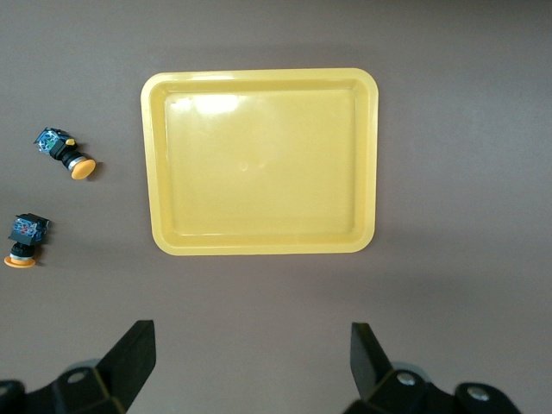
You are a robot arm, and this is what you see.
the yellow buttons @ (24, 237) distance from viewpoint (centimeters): 50.5
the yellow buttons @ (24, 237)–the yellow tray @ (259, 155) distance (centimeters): 38.0
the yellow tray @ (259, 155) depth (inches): 19.9
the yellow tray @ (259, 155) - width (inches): 13.2
